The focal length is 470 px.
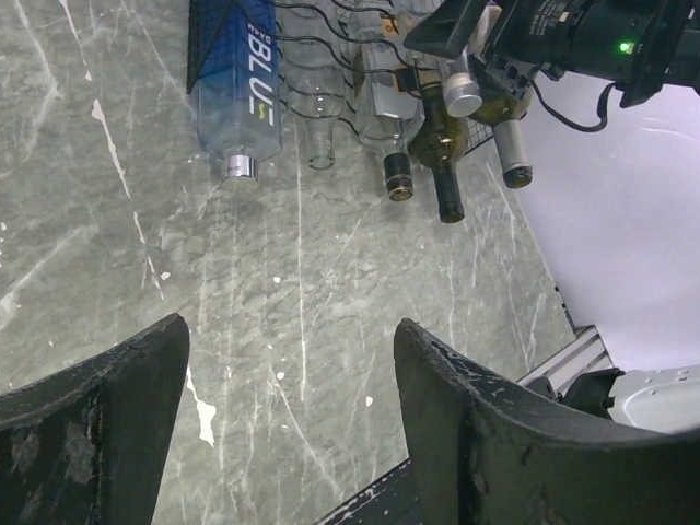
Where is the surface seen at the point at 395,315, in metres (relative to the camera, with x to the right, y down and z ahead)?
(0.051, 0.062, 0.556)

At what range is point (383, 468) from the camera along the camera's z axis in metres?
0.484

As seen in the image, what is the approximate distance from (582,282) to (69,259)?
754mm

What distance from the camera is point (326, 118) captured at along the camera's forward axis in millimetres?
583

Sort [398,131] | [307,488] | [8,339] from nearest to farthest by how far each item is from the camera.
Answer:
[8,339] → [307,488] → [398,131]

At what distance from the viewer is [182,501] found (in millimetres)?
361

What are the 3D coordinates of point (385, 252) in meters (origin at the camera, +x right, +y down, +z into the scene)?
(0.041, -0.013, 0.577)

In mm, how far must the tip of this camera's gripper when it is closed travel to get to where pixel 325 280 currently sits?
362

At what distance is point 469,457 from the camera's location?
0.265 ft

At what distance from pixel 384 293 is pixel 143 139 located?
1.004 ft

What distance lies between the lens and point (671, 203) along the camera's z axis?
0.694 meters

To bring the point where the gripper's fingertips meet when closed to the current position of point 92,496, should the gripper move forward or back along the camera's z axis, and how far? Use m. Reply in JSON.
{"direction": "back", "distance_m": 0.069}

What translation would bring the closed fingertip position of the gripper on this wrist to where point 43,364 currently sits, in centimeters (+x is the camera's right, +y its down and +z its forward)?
(-21.0, 5.8, 18.3)

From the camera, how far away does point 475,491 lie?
0.259ft

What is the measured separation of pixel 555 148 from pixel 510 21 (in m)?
0.442

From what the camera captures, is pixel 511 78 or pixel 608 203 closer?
pixel 511 78

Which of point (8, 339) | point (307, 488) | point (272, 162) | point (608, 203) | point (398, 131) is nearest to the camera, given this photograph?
point (8, 339)

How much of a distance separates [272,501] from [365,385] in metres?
0.149

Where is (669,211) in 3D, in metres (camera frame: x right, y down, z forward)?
(0.445, -0.071, 0.696)

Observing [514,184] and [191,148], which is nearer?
[191,148]

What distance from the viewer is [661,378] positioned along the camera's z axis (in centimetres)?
47.2

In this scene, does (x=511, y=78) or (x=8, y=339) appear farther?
(x=511, y=78)

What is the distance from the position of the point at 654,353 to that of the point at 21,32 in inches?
35.63

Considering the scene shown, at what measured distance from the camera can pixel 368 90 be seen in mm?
569

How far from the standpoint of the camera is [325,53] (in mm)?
616

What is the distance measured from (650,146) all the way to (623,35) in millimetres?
419

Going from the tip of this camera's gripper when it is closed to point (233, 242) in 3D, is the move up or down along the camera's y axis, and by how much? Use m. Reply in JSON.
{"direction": "up", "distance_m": 0.038}
